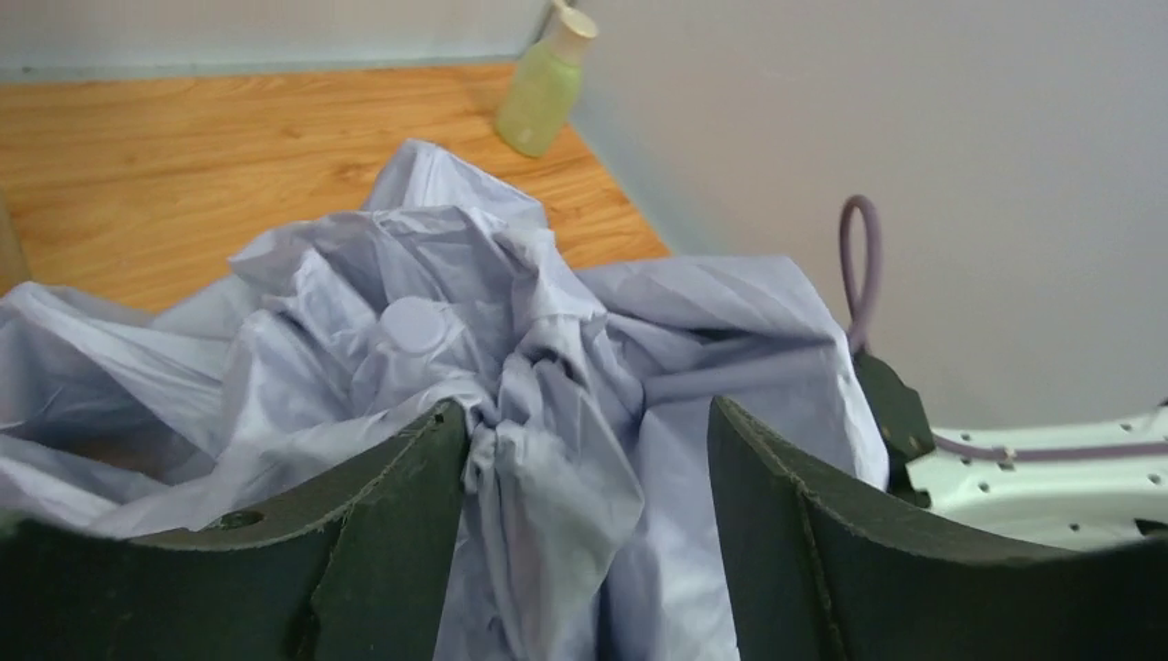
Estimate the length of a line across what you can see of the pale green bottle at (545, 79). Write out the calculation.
True span ~ 8.2 cm
Endpoints: (517, 67), (577, 93)
Apparent span = sqrt((577 - 517)**2 + (93 - 67)**2) = 65 px
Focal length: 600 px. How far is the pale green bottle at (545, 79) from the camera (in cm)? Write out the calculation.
Distance = focal length * true span / apparent span = 600 * 8.2 / 65 = 75.7 cm
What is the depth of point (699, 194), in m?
0.866
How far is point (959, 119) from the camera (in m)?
0.619
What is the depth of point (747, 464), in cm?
11.2
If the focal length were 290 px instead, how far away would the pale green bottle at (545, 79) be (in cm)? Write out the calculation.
Distance = focal length * true span / apparent span = 290 * 8.2 / 65 = 36.6 cm
